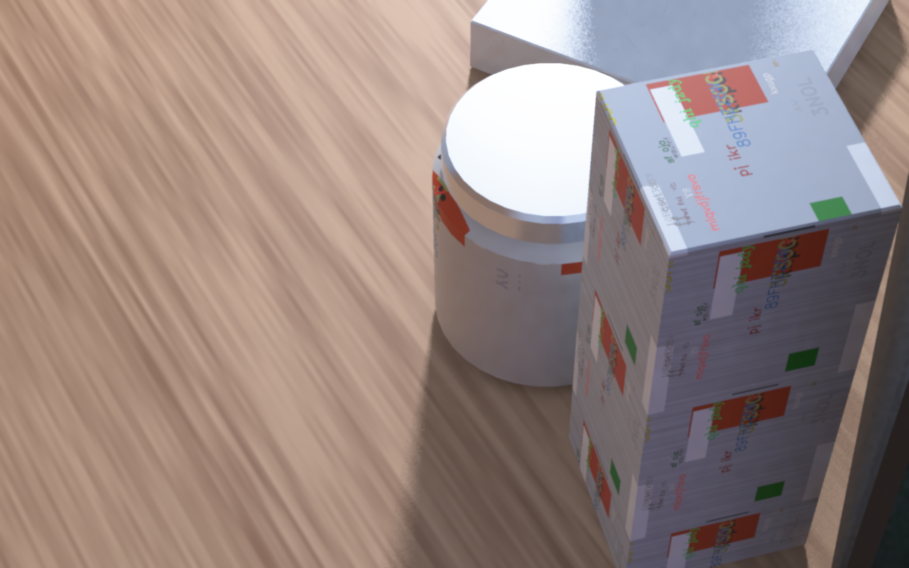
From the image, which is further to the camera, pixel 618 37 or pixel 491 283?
pixel 618 37

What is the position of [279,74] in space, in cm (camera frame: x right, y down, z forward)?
(-8.2, -9.8, 81.4)

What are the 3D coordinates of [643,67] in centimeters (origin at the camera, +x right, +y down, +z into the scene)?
(8.4, -9.6, 77.4)

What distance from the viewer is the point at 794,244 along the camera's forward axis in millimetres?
506

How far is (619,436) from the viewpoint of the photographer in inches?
23.57

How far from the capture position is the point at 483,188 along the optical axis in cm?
63.0

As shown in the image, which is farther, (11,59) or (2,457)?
(11,59)

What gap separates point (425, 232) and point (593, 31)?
0.124 meters

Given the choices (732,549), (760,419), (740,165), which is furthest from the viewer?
(732,549)

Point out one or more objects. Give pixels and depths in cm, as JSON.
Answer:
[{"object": "jar", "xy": [515, 220], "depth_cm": 62.4}]

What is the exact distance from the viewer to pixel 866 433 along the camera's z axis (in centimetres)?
62.3

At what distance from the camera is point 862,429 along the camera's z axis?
2.146ft

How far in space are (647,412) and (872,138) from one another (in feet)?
0.931

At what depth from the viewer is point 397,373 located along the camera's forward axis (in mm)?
704

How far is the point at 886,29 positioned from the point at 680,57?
120mm

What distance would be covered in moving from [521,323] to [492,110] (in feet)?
0.267

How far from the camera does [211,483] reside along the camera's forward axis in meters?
0.671

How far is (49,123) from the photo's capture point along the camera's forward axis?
795 mm
